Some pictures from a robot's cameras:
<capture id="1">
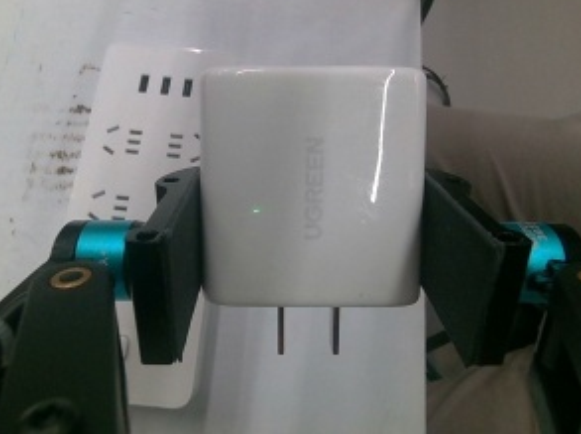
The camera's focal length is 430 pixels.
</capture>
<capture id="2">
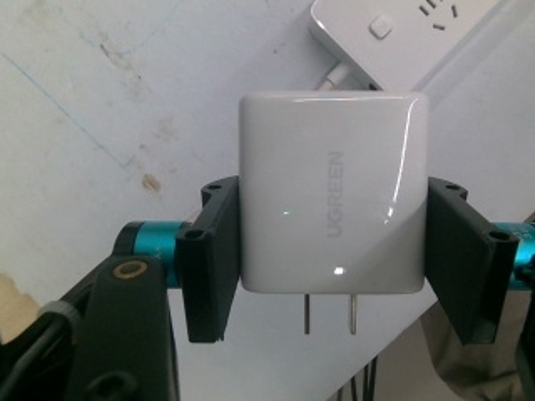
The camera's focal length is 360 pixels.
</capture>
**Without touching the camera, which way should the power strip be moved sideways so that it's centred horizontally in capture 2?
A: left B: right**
A

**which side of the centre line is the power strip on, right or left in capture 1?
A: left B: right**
A

